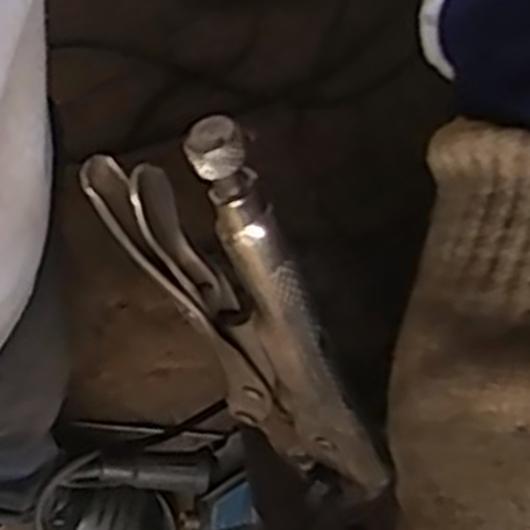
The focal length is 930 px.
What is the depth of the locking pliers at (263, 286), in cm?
27.2
